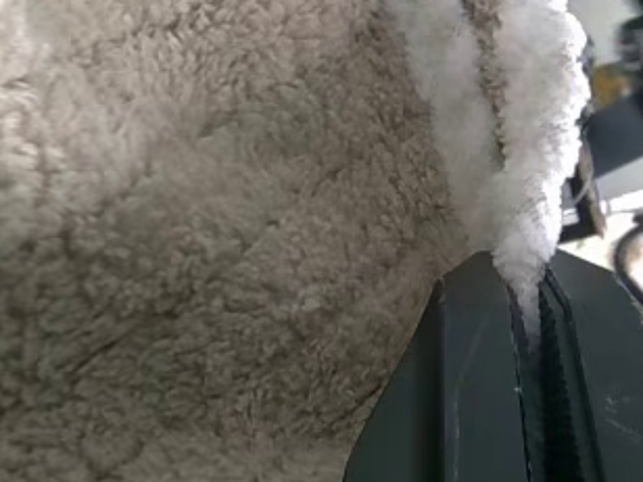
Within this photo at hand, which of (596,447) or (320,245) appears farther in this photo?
(320,245)

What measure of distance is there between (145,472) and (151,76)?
46 mm

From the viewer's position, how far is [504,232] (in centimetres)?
8.7

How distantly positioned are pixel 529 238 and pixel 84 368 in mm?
49

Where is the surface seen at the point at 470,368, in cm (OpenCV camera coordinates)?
(1.3, 1.1, 7.1)

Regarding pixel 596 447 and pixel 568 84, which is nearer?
pixel 596 447

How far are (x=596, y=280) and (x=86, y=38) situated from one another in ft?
0.209

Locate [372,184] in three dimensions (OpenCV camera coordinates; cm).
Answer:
(0.7, -0.7, 10.9)

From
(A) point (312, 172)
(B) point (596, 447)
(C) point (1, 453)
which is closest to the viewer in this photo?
(B) point (596, 447)

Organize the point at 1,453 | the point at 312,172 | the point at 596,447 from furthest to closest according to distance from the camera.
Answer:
the point at 312,172
the point at 1,453
the point at 596,447

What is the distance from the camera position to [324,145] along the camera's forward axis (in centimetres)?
11.1

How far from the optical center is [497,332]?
2.94 inches

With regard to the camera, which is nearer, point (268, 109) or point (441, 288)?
point (441, 288)

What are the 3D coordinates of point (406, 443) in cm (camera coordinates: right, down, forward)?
(0.7, 1.7, 6.7)

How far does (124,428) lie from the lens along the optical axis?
0.092m

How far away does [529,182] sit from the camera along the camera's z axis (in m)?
0.088

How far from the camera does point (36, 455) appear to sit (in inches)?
3.44

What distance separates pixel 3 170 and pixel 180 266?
2.3 centimetres

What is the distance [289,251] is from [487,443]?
0.045m

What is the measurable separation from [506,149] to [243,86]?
0.118ft

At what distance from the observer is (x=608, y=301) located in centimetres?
7.8

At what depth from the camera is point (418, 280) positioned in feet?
0.346

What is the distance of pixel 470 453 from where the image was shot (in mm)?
65
